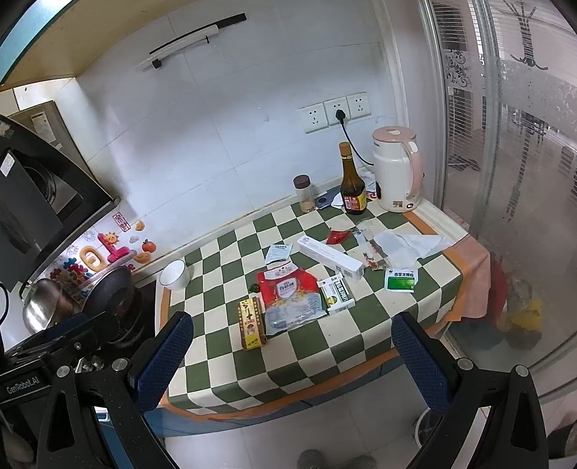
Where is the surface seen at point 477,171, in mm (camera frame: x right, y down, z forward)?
(601, -210, 560)

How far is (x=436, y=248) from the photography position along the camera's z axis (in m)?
0.582

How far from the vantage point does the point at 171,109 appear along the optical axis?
0.613 metres

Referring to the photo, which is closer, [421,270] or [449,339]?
[421,270]

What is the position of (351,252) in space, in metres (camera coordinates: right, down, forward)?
(0.180, 0.052, 0.667)

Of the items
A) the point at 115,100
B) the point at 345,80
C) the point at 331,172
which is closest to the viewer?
the point at 115,100

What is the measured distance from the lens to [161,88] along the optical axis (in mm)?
562

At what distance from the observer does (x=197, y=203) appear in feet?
2.695

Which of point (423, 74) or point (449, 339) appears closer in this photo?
point (423, 74)

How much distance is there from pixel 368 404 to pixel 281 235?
0.892 metres

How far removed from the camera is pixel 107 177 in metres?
0.647

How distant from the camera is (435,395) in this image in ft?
0.201

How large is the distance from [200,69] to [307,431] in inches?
59.35

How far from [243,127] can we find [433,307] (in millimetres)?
793

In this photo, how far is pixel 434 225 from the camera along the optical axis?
25.20 inches

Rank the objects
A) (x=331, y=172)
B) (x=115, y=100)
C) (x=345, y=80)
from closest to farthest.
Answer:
(x=115, y=100) < (x=345, y=80) < (x=331, y=172)

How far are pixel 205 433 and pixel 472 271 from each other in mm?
1429

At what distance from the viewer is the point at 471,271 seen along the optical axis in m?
0.511

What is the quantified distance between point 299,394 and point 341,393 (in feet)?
1.425

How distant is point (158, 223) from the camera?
81.4cm

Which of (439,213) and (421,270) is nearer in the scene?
(421,270)

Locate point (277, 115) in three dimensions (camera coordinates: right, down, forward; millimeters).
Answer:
(-39, -400, 727)

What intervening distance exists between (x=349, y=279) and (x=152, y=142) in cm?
74.7
